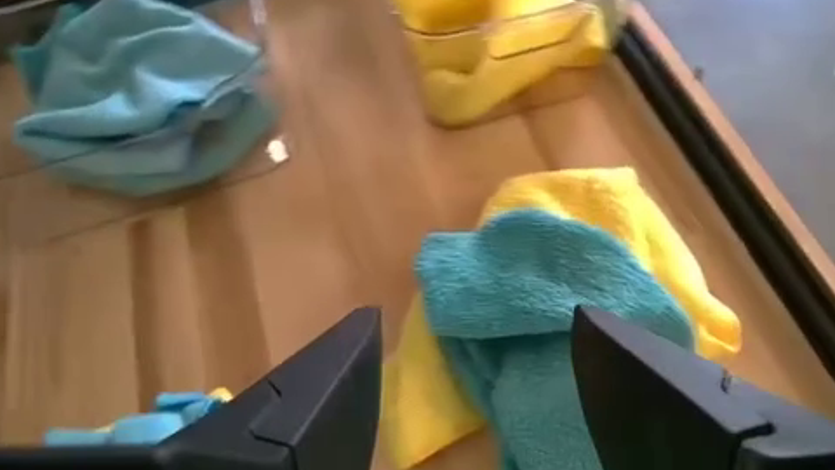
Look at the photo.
<question>Horizontally, is the gripper to the left or right of the teal towel @ (148, 117) in the frame?</question>
<answer>right</answer>
<question>Is the end effector offset to the right relative to the bright yellow microfiber towel @ (597, 195)?</question>
<answer>nope</answer>
<question>If the teal towel @ (148, 117) were slid to the bright yellow microfiber towel @ (597, 195), which way would it move in the image, down or up?</question>
<answer>down</answer>
